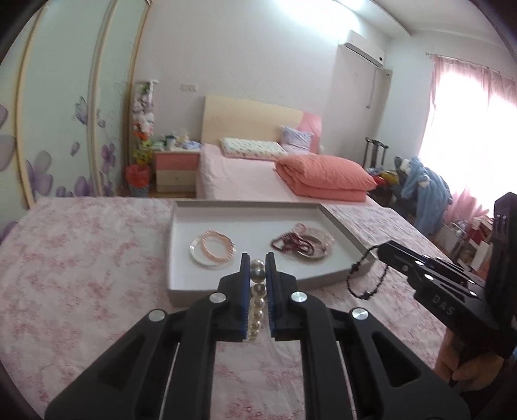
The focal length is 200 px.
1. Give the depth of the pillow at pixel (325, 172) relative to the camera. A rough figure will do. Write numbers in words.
One hundred thirty centimetres.
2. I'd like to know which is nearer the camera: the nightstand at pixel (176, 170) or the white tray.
The white tray.
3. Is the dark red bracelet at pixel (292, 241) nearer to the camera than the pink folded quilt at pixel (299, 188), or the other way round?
The dark red bracelet.
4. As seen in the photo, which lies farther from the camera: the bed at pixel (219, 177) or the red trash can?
The red trash can.
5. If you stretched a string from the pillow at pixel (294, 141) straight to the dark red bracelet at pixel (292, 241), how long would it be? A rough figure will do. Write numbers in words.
Two hundred twelve centimetres.
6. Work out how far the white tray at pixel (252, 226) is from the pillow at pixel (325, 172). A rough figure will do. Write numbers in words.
One hundred seven centimetres.
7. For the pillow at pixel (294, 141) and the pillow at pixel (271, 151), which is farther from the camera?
The pillow at pixel (294, 141).
